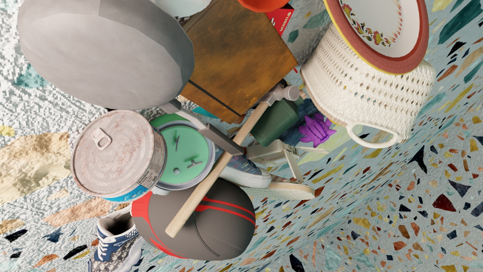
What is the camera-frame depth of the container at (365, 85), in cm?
61.8
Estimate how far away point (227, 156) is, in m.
0.599
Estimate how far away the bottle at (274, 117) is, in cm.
68.7
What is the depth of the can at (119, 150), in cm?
50.1
